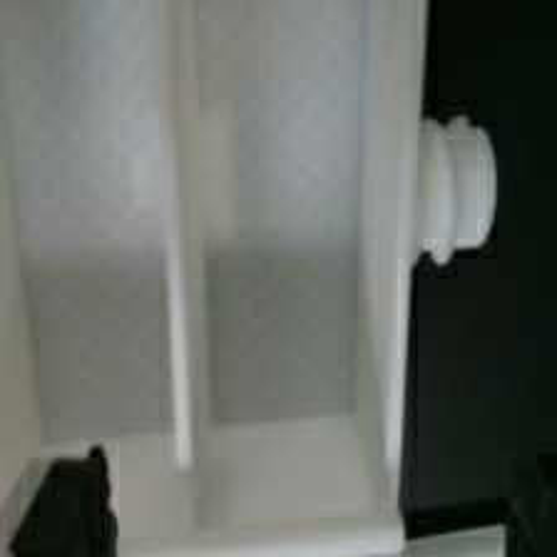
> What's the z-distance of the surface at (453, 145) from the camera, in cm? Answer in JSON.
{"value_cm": 11.5}
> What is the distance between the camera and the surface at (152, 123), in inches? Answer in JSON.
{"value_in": 5.4}
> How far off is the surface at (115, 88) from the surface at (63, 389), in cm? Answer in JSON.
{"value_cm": 7.0}
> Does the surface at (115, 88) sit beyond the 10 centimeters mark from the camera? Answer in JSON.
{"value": true}
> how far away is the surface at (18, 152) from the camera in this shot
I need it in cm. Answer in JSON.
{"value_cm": 13.7}
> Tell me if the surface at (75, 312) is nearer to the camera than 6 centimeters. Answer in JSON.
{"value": false}
